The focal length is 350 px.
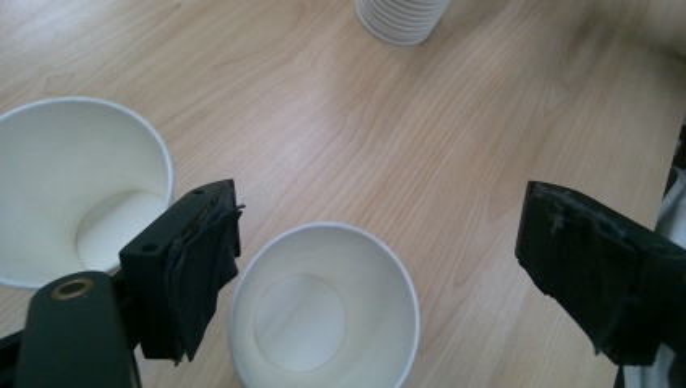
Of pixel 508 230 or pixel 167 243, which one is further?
pixel 508 230

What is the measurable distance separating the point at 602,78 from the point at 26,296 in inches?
19.18

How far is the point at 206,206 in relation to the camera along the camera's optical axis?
0.265 ft

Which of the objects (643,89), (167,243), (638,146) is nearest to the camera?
(167,243)

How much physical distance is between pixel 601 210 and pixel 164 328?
0.094m

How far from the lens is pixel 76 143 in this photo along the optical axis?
0.153 m

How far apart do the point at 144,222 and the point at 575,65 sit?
1.322ft

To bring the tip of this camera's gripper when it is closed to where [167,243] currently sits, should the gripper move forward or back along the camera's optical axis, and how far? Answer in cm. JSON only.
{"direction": "back", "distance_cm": 4.6}

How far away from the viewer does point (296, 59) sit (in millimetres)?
269

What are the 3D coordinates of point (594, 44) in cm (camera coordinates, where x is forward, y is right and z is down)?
(36.9, 26.6, -15.9)

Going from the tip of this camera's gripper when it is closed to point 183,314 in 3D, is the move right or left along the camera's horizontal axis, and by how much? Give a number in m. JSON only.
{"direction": "left", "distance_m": 0.041}

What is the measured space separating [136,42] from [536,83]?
1.093 ft

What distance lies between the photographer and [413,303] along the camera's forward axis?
135 millimetres

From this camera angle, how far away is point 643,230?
0.069m

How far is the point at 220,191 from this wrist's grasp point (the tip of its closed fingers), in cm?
4.7

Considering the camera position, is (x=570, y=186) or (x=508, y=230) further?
(x=570, y=186)

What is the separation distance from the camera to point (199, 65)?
0.247m

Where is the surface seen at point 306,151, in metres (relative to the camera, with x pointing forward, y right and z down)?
(0.242, -0.025, -0.030)

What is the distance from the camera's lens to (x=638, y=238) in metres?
0.066

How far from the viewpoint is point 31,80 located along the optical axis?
0.705ft

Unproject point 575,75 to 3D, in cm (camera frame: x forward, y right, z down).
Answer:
(34.3, 22.8, -11.7)

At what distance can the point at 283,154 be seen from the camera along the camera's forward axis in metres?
0.237

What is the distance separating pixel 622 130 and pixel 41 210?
443mm

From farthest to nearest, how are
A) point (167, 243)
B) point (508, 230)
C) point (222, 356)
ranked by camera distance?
point (508, 230) > point (222, 356) > point (167, 243)

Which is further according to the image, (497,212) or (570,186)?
(570,186)

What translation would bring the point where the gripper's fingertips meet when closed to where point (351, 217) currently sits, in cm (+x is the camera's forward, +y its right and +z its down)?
(12.1, -0.4, 1.3)

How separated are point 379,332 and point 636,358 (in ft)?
0.360
